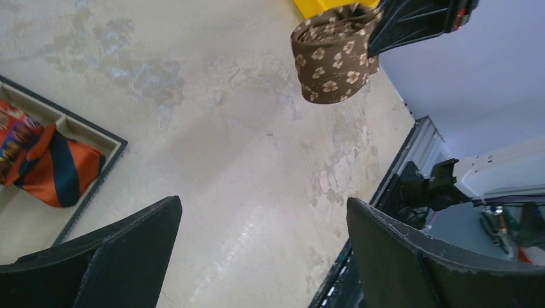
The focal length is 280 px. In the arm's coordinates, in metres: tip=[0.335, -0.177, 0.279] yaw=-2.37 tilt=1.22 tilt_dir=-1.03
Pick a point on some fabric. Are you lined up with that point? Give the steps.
Fabric: pixel (55, 169)
Going straight down, the gripper lands at: (159, 225)
Gap right in the image ≈ -0.113 m
Gap up in the image ≈ 0.042 m
Image right, in the arm's axes = (cos(yaw), sin(yaw)) = (cos(-2.37), sin(-2.37)) = (-0.717, -0.697)
Image up, in the arm's axes = (-sin(yaw), cos(yaw)) = (0.697, -0.717)
Move = gap right × image right + gap up × image up = -0.113 × (-0.717, -0.697) + 0.042 × (0.697, -0.717) = (0.110, 0.049) m
New position = tip + move = (0.335, -0.177) + (0.110, 0.049) = (0.445, -0.128) m
Length of the move = √(0.110² + 0.049²) = 0.120 m
Lined up (within 0.02 m)? 0.120 ≥ 0.02, so no
